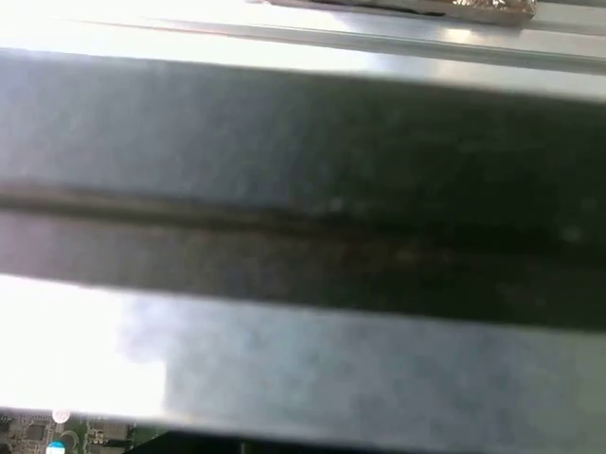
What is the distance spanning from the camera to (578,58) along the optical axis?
0.667 feet

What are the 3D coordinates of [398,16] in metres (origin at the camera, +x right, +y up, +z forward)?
(0.054, 0.119, 0.207)

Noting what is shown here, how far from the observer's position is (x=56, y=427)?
16.0cm

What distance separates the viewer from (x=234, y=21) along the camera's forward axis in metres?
0.205

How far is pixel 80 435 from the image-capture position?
6.28 inches

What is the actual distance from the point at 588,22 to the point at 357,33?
0.422 feet

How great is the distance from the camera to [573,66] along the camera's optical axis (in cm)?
20.4

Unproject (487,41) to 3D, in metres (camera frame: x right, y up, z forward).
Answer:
(0.103, 0.105, 0.205)

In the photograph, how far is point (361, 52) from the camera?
0.207 metres

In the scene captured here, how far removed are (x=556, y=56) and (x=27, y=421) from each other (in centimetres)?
31.6

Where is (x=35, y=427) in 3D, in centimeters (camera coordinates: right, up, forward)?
(-11.4, -8.4, 15.9)

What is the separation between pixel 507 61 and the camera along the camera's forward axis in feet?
0.675

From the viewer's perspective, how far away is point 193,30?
0.677 feet

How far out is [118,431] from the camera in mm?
157
